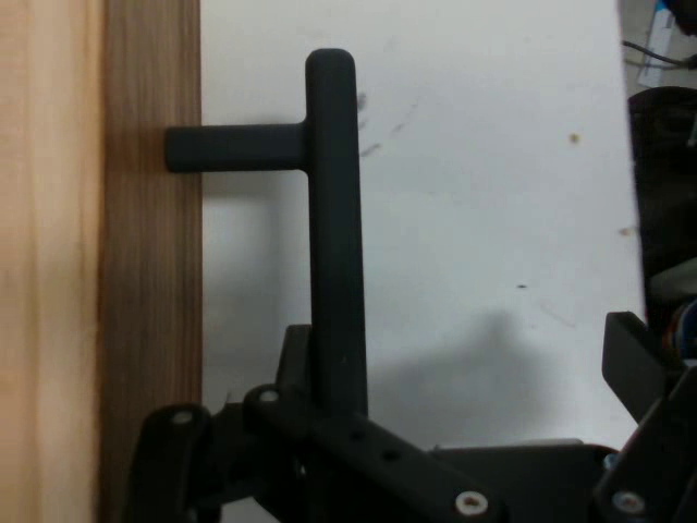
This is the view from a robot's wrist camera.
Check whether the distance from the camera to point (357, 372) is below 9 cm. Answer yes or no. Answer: No.
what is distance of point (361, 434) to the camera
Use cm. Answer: It's about 11.6 cm away.
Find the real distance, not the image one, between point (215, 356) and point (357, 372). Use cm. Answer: Approximately 8.5 cm.
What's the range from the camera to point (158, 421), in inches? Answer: 5.0 in from the camera.
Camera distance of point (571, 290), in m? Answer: Point (571, 290) sits about 0.242 m away.
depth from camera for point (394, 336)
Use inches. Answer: I'd say 9.4 in.
